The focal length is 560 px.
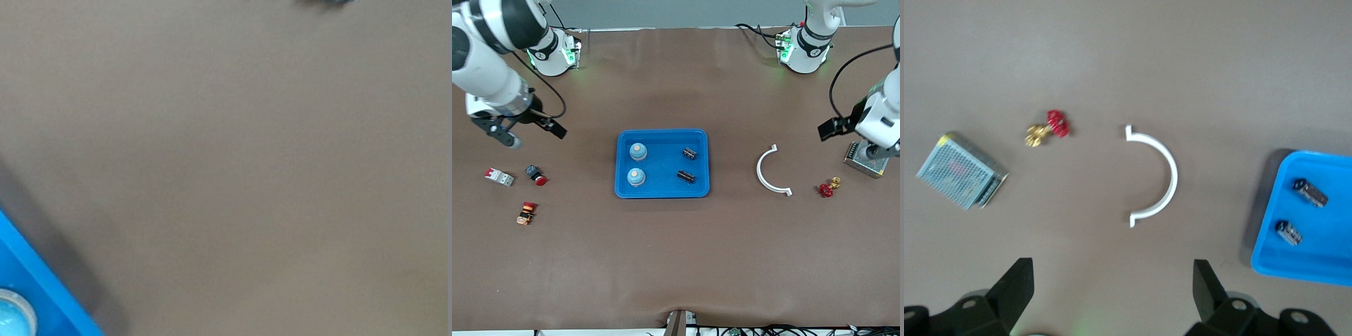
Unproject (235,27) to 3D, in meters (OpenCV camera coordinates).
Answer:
(0.008, -0.109, 0.435)

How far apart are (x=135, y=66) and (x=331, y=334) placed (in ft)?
0.959

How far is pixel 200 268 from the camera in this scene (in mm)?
477

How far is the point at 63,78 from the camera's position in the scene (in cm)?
42.2

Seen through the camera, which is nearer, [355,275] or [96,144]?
[96,144]

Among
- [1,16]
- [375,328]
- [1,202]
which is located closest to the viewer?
[1,16]

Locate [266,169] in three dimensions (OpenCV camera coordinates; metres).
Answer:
(0.034, 0.001, 0.466)

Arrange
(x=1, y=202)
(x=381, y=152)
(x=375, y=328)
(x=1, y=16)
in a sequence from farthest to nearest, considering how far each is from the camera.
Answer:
(x=375, y=328) → (x=381, y=152) → (x=1, y=202) → (x=1, y=16)

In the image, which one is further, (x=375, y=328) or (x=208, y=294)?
(x=375, y=328)

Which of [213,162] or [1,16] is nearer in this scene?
[1,16]

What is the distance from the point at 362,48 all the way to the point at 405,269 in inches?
7.76

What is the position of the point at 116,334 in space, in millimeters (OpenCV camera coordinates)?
(-94, 145, 479)

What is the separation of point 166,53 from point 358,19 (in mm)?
153

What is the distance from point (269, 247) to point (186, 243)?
7.1cm

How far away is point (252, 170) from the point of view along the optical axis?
464 millimetres

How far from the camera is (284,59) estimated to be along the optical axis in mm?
447

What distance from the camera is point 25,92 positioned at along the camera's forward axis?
41.9cm

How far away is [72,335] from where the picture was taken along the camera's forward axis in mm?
469

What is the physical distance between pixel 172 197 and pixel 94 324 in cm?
12.0

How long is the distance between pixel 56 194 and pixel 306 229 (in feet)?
0.697

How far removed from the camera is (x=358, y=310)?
1.671ft

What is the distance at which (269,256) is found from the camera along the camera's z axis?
484 millimetres

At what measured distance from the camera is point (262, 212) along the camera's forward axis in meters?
0.473
